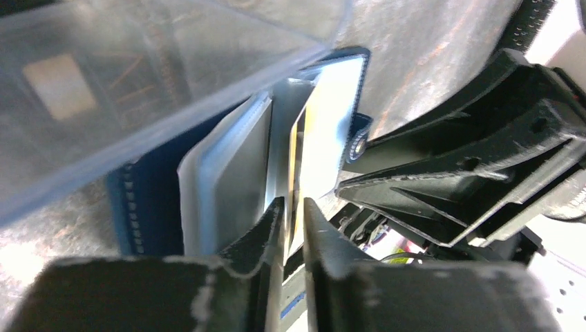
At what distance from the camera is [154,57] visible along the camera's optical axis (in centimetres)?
8.8

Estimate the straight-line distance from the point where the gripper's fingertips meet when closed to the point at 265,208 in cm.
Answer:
1.4

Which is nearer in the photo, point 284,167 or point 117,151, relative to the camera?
point 117,151

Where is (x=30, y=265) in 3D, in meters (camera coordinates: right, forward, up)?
(-0.083, 0.092, -0.030)

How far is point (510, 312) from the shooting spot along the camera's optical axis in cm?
3.0

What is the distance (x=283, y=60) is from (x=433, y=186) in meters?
0.114

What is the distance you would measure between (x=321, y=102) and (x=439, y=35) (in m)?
0.162

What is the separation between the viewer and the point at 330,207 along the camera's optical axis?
10.05 inches

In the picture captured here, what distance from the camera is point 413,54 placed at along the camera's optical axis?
22.6cm

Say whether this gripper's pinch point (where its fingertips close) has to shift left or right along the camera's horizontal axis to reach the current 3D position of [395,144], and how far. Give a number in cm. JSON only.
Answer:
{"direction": "right", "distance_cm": 6.7}

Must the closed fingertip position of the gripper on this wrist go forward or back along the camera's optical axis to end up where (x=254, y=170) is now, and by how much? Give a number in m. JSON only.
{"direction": "back", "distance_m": 0.021}

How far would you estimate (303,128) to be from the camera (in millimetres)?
135

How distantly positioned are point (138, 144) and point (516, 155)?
15.8 cm

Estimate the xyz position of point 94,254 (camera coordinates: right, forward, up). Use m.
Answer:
(-0.073, 0.107, -0.031)

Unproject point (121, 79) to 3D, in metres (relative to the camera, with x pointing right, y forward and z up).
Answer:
(-0.050, 0.085, 0.025)

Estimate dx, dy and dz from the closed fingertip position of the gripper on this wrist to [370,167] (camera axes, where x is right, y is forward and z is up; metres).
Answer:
(0.053, 0.063, 0.019)

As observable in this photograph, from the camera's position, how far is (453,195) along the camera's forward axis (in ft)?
0.590

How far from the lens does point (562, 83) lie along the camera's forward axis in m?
0.148

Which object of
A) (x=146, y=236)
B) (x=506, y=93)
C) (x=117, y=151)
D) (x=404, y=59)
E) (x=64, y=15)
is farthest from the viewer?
(x=404, y=59)

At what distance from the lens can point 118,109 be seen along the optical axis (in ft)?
0.289

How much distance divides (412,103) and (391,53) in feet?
0.309

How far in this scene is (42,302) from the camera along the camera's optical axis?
0.030 meters

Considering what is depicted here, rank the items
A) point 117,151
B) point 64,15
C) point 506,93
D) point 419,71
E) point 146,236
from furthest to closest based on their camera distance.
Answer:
point 419,71 → point 506,93 → point 146,236 → point 117,151 → point 64,15

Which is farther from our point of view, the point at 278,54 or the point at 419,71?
the point at 419,71

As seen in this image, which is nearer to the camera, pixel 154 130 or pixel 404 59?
pixel 154 130

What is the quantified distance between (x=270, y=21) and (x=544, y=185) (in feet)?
0.502

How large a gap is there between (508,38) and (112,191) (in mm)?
511
